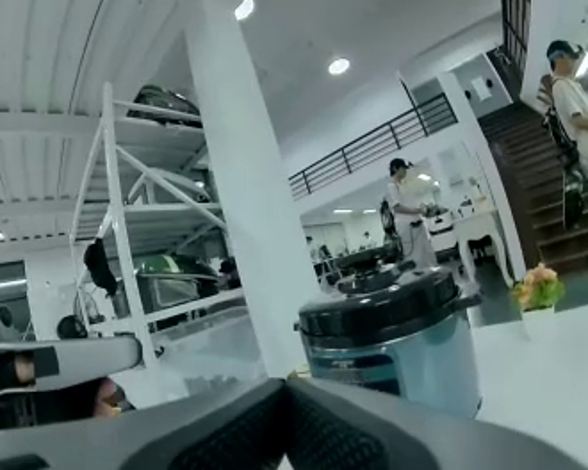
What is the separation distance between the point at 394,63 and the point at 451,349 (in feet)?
25.950

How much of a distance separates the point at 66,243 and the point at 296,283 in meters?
5.410

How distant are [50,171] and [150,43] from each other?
2.190 metres

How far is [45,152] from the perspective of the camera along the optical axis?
86.36 inches

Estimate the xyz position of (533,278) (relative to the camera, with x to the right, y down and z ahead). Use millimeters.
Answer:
(486, 85, 438)

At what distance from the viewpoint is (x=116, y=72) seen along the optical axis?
68.51 inches

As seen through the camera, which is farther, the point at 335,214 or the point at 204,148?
the point at 335,214

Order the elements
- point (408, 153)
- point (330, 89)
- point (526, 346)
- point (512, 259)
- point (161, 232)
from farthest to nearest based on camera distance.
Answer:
point (330, 89) → point (408, 153) → point (512, 259) → point (161, 232) → point (526, 346)

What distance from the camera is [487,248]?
10.729ft

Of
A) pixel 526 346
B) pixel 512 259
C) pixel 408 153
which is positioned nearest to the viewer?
pixel 526 346

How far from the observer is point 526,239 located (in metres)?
1.873

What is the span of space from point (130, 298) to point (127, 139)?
31.63 inches

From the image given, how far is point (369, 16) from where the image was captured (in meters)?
4.827

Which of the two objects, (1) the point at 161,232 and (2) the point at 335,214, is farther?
(2) the point at 335,214

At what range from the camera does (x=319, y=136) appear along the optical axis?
7.614 meters

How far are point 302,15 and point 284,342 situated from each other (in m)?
5.946

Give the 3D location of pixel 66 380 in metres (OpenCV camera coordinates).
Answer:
(-0.141, 0.090, 0.122)

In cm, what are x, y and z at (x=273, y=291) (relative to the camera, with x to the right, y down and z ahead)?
(-7.9, 21.9, 102.6)

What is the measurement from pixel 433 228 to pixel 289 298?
16.780ft

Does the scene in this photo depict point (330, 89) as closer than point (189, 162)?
No

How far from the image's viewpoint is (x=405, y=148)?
613.2 centimetres

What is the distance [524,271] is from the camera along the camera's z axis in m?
1.903

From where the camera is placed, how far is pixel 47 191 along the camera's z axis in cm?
286.9
